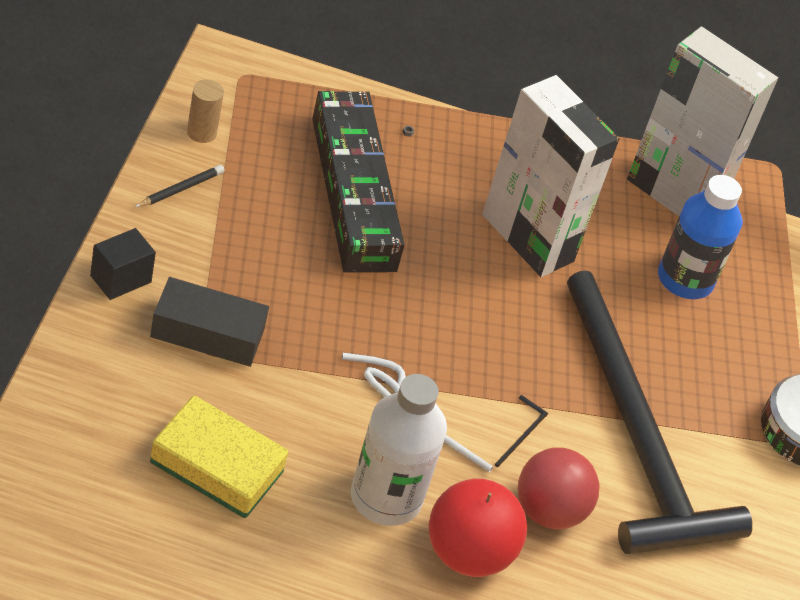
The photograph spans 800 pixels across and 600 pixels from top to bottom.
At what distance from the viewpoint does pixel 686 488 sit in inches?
70.06

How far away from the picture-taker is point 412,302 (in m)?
1.859

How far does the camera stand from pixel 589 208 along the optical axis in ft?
6.129

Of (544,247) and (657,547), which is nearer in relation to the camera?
(657,547)

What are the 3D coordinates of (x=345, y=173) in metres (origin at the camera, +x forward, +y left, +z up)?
(1.895, 0.049, 0.114)

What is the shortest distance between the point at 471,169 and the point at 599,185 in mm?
174

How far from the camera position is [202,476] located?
5.473ft

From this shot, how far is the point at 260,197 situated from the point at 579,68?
4.389 ft

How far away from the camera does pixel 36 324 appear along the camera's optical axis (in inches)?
104.32

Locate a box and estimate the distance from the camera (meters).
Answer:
(700, 120), 1.911 meters

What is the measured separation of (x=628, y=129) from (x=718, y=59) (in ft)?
3.990

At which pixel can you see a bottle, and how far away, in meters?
(702, 239), 1.866 meters

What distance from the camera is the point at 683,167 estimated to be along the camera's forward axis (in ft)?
6.413

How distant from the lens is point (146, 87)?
2.964 m

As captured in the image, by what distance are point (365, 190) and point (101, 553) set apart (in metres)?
0.439

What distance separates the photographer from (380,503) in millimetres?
1677

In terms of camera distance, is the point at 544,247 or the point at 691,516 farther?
the point at 544,247

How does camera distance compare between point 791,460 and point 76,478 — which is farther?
point 791,460

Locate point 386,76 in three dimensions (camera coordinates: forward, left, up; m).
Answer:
(3.070, 0.020, 0.327)
